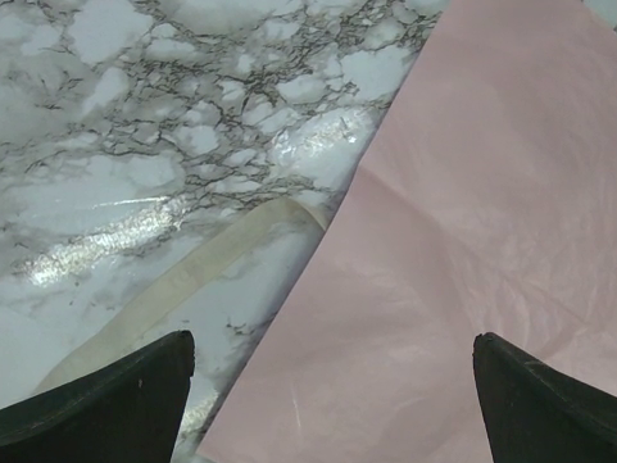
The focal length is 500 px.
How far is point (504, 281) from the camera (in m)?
0.487
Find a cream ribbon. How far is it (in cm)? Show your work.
Pixel: (182, 287)
Edges: (54, 367), (307, 208)
Span in pixels = √((307 - 54)² + (367 - 208)²) = 299 px
Physical span ≈ 22.3 cm
Depth = focal length · physical span / span in pixels = 500 · 22.3 / 299 = 37.3 cm
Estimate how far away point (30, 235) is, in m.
0.348
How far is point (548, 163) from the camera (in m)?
0.495
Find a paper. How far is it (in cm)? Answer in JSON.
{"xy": [541, 223], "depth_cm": 49.7}
